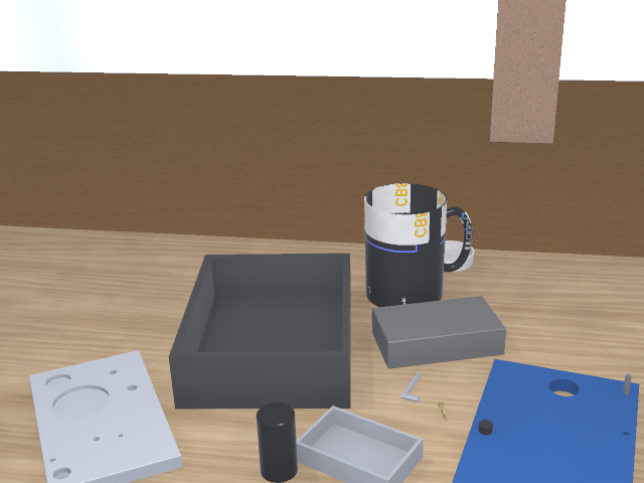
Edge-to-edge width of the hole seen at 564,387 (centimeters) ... 2.8
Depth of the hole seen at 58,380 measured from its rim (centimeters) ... 0.4
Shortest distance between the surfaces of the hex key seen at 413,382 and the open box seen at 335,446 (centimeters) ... 6.5
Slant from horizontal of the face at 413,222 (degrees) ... 90
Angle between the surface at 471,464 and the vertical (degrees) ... 90
